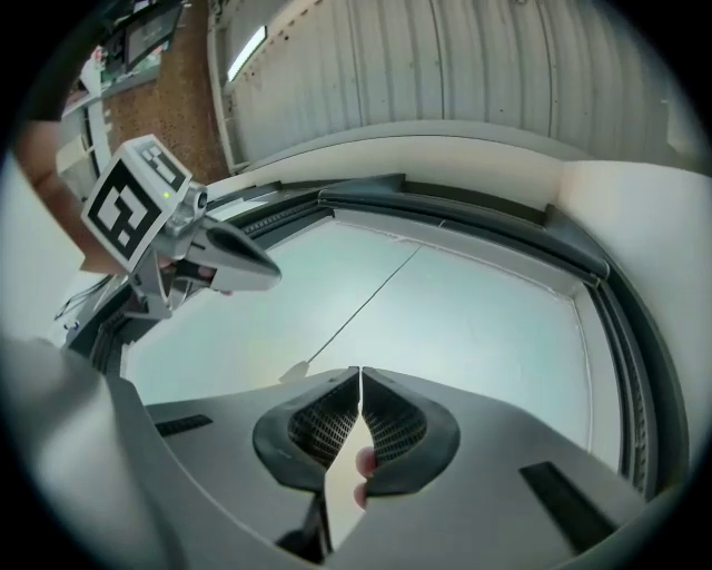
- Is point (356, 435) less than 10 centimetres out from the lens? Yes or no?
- No
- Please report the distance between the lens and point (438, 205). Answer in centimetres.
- 34.9 centimetres
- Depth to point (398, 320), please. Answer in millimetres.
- 257 millimetres
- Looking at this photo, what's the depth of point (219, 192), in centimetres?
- 185.0 centimetres
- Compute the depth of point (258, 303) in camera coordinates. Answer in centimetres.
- 29.8 centimetres
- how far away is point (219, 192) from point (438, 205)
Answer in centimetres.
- 294.0 centimetres
